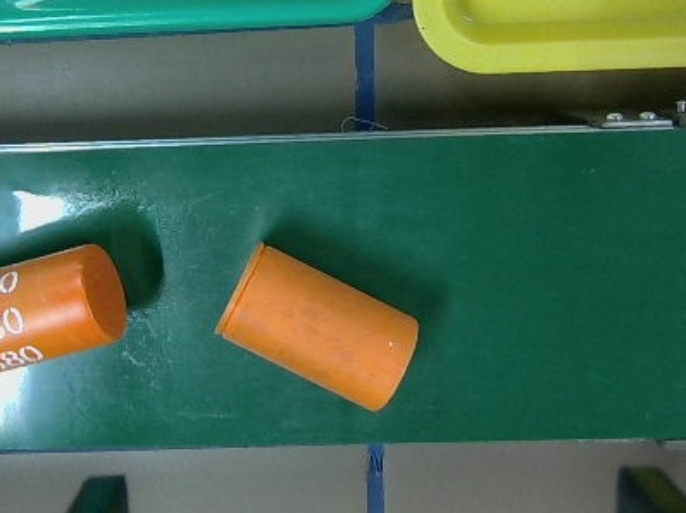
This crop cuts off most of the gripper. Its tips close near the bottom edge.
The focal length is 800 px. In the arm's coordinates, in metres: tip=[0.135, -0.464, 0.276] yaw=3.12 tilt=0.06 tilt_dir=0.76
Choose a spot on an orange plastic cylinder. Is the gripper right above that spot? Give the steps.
Orange plastic cylinder: pixel (42, 309)
Where the gripper would land: (354, 255)
Error right in the image ≈ -0.136 m
Error up in the image ≈ -0.014 m
Image right, in the arm's axes = (cos(yaw), sin(yaw)) = (cos(3.12), sin(3.12)) = (-1.000, 0.022)
Image up, in the arm's axes = (-sin(yaw), cos(yaw)) = (-0.022, -1.000)
Move = error right × image right + error up × image up = -0.136 × (-1.000, 0.022) + (-0.014) × (-0.022, -1.000) = (0.136, 0.011) m
Goal = tip + move = (0.135, -0.464) + (0.136, 0.011) = (0.271, -0.453) m
Length of the move = √(0.136² + 0.011²) = 0.136 m
Lined up (within 0.02 m)? 0.136 ≥ 0.02, so no
